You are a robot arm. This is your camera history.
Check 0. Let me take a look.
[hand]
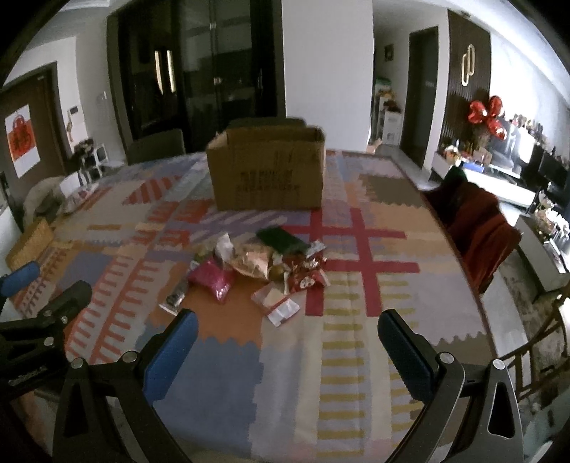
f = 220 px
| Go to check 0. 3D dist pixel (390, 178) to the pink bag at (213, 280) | 560 millimetres |
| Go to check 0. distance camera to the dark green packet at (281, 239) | 375 millimetres |
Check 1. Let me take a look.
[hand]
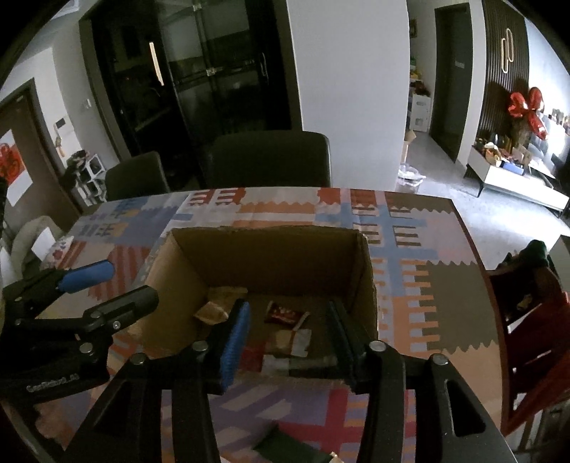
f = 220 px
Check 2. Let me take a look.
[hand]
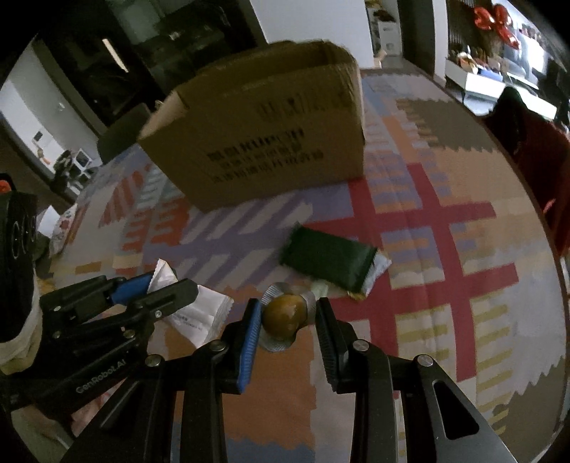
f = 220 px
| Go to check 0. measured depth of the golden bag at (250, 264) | 314 millimetres |
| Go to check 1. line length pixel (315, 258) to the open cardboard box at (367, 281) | 78 millimetres |
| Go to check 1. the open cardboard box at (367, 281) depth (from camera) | 186 millimetres |
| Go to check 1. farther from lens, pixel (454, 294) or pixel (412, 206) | Pixel (412, 206) |
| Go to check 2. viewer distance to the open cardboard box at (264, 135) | 192 millimetres |
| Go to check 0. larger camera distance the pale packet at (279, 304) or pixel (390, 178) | Pixel (390, 178) |
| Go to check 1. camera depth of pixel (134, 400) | 45 millimetres |
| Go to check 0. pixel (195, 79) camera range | 1235 millimetres |
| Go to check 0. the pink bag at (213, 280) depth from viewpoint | 302 millimetres |
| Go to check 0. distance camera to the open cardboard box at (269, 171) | 403 millimetres |
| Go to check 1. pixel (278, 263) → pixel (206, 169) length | 1556 millimetres |
